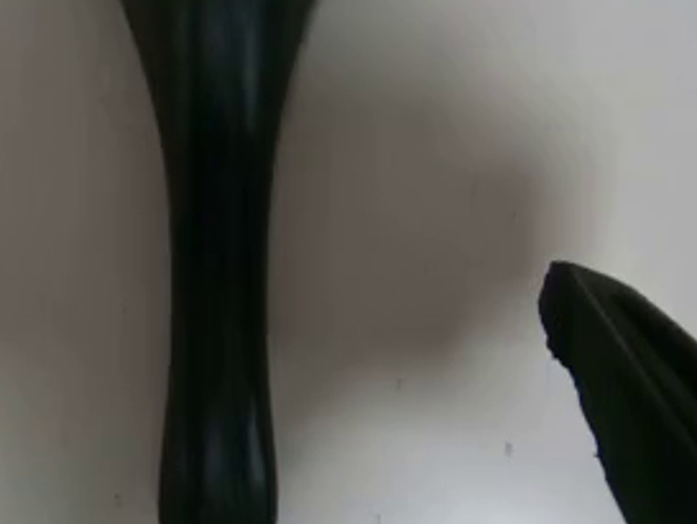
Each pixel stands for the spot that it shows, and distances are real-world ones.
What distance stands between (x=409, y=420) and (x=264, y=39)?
0.08m

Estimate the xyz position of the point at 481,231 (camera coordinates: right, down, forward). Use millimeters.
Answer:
(24, -6, 169)

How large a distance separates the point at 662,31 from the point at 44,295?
12.8 centimetres

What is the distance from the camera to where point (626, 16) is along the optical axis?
0.17 meters

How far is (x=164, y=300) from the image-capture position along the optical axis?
156mm

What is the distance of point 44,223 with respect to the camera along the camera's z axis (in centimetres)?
15.1

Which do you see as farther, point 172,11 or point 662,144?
point 662,144

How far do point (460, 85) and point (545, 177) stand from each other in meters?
0.02

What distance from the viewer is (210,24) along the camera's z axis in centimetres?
13.4

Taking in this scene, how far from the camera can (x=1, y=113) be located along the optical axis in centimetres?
14.8

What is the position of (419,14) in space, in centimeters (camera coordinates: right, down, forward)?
(1.2, -4.7, 16.5)

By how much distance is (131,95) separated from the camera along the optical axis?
153 millimetres

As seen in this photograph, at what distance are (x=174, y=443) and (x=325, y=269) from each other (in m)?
0.04

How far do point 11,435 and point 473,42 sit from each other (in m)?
0.12

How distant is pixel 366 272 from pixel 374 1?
5.1 centimetres

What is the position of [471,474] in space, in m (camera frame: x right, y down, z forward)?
(0.024, 0.043, 0.173)

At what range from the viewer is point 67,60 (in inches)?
5.91

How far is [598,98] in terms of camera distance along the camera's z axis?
0.570 ft

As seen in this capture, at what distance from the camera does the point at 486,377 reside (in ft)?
0.57
